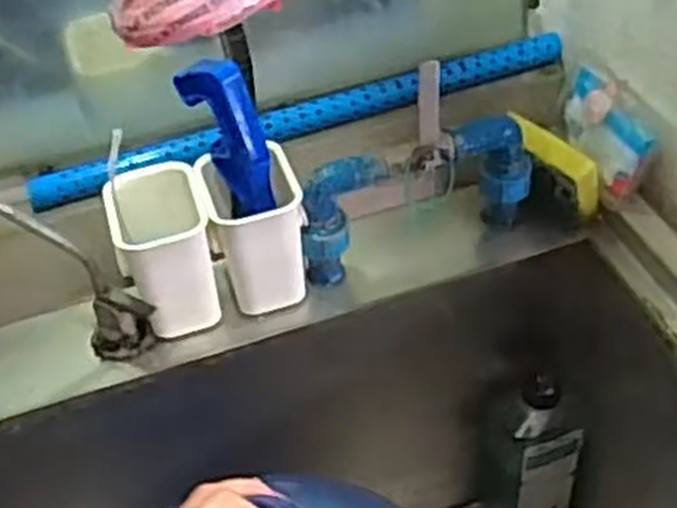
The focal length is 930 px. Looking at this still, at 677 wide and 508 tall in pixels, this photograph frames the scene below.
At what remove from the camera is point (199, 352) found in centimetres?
76.1

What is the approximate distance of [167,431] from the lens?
774 mm

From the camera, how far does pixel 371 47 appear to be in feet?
2.708

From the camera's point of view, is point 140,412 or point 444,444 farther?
point 444,444

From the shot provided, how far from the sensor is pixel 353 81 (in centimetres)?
83.6

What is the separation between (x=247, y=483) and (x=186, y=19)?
250 millimetres

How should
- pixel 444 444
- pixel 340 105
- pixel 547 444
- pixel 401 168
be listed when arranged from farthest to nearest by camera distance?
pixel 444 444, pixel 547 444, pixel 340 105, pixel 401 168

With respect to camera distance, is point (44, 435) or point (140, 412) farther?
point (44, 435)

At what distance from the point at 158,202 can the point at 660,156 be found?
424mm

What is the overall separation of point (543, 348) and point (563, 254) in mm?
103

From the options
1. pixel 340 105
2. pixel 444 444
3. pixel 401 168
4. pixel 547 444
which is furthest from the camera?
pixel 444 444

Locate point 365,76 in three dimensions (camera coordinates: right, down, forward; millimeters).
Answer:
(24, -160, 835)

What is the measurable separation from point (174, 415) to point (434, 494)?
43.3 centimetres

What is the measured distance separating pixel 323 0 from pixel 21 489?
2.002ft

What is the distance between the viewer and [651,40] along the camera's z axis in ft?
2.474

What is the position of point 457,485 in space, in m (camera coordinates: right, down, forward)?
(0.137, 0.266, 1.068)

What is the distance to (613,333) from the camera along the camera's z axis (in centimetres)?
83.9

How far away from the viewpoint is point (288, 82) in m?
0.815

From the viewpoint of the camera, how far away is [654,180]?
0.807 m

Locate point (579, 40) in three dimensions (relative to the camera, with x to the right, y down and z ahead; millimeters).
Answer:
(220, -195, 851)

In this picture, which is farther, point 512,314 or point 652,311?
point 512,314

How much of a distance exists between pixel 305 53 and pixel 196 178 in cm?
16.8

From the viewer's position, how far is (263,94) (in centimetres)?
80.9
